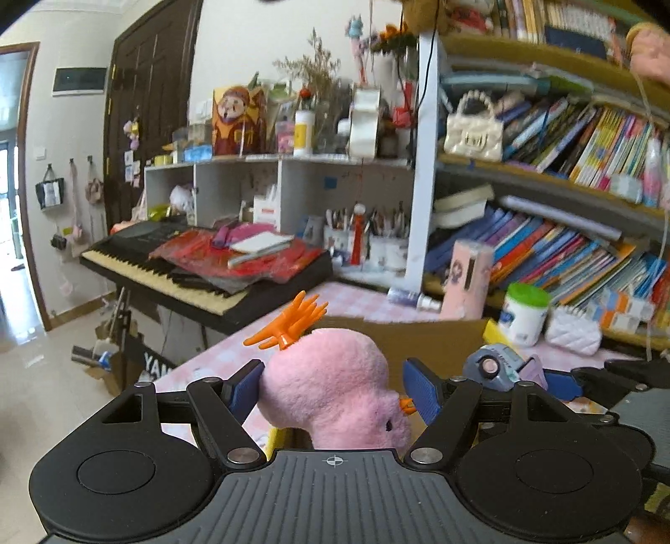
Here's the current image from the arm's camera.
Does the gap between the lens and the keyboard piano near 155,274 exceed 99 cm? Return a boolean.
False

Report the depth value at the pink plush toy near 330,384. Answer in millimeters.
Depth: 117 mm.

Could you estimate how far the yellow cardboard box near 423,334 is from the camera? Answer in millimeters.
About 375 mm from the camera.

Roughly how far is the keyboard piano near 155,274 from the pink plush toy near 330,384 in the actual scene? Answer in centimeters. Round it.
Best guess: 80 cm.

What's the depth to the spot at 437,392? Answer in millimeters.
Its depth is about 107 mm.

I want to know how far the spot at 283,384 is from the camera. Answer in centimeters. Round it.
I'd say 12 cm.

